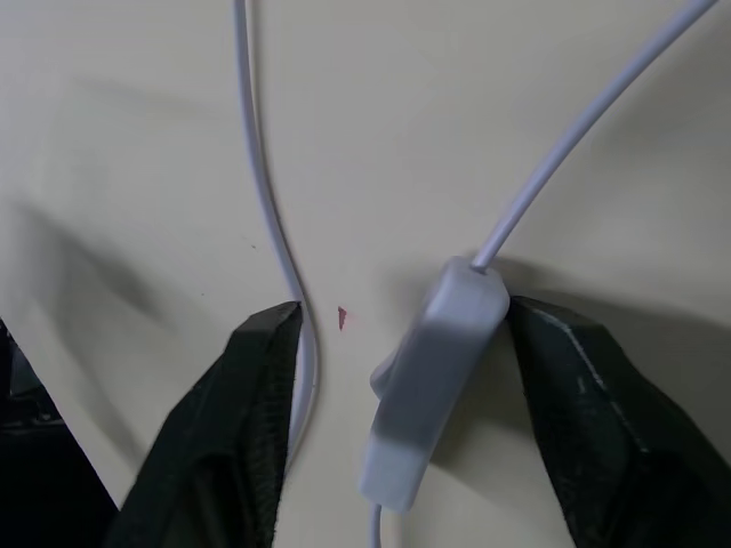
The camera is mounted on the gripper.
Question: What's the range from the camera to the small white oblong inline switch @ <428, 381>?
Answer: The camera is 9.2 cm from the small white oblong inline switch @ <428, 381>.

Question: What's the range from the camera to the surface at <138, 285>?
Answer: The camera is 22.0 cm from the surface at <138, 285>.

Question: What's the range from the camera to the surface at <404, 388>?
Answer: The camera is 9.4 cm from the surface at <404, 388>.

Question: What's the range from the camera to the surface at <120, 450>?
Answer: The camera is 24.2 cm from the surface at <120, 450>.

Question: What's the range from the camera to the surface at <318, 421>?
Answer: The camera is 15.0 cm from the surface at <318, 421>.

Question: What's the range from the camera to the surface at <89, 420>?
Answer: The camera is 26.2 cm from the surface at <89, 420>.

Question: Find the depth of the surface at <454, 274>.
Answer: The depth is 8.9 cm.

Question: How far does the small white oblong inline switch @ <428, 381> sit from the surface at <318, 421>?
Answer: Looks like 6.9 cm.

